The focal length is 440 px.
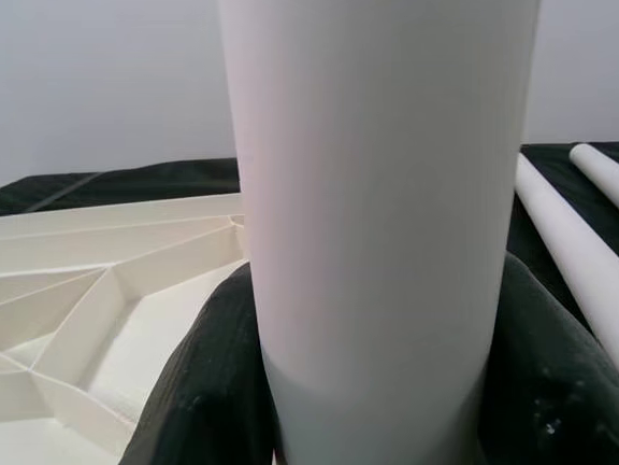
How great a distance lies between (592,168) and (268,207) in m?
0.56

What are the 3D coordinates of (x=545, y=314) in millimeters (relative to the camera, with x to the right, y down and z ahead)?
(33, 11, 59)

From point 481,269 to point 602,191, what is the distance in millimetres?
539

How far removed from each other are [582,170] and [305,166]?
576 millimetres

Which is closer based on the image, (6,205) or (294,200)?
(294,200)

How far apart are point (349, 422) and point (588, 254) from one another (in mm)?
339

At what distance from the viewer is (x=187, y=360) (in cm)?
5.8

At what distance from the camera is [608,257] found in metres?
0.32

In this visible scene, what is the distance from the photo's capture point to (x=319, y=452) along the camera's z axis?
61mm

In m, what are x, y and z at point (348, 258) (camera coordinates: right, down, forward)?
(0.005, 0.003, 0.053)

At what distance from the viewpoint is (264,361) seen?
0.06 m

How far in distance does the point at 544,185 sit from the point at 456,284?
46.1 cm

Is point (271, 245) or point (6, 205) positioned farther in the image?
point (6, 205)

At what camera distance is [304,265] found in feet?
0.18

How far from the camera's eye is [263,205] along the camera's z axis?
5.5 centimetres

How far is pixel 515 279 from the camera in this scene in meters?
0.07

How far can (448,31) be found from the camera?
5.2 centimetres

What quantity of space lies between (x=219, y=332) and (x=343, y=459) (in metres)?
0.03

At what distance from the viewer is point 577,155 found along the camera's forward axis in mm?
531

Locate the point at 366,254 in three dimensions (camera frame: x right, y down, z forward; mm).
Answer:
(7, 3, 52)
